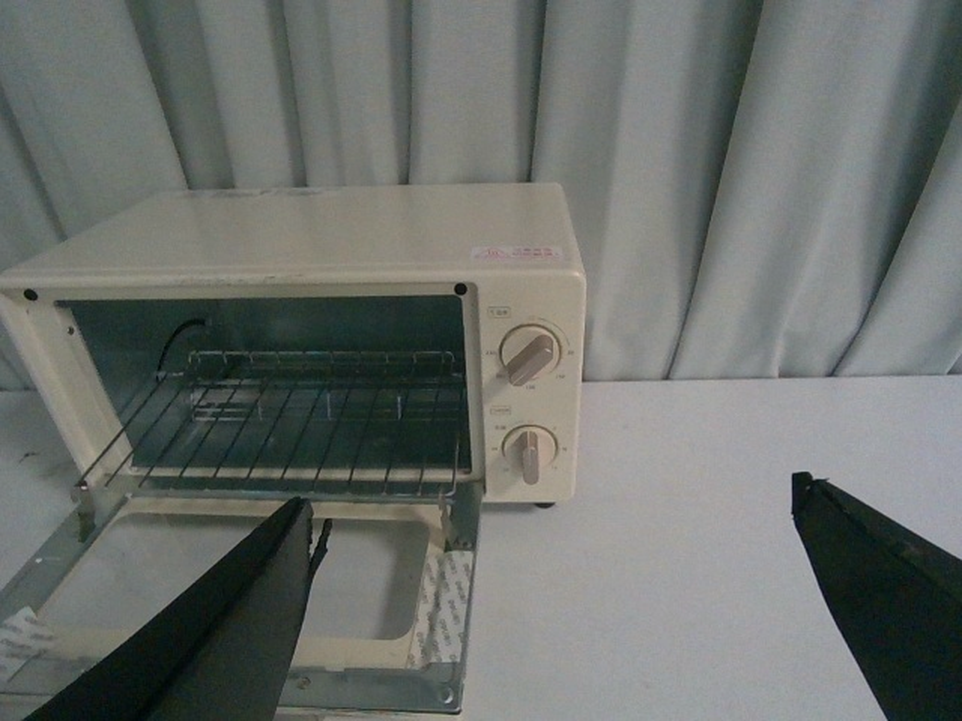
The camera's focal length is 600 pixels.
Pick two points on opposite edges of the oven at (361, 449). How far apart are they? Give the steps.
True span ~ 33.2 cm
Endpoints: (71, 452), (575, 447)
Apparent span = sqrt((575 - 71)**2 + (452 - 447)**2) = 504 px
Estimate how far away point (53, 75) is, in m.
0.44
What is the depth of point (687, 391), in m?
0.56
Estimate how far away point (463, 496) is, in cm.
39.1
